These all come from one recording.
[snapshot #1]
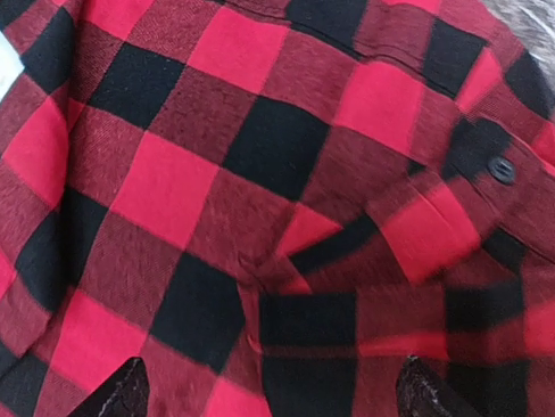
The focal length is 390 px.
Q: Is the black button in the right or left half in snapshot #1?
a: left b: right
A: b
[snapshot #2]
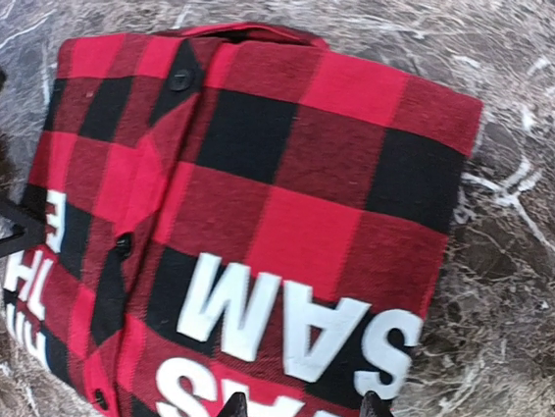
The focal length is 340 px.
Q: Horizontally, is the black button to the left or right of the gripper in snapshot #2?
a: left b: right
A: a
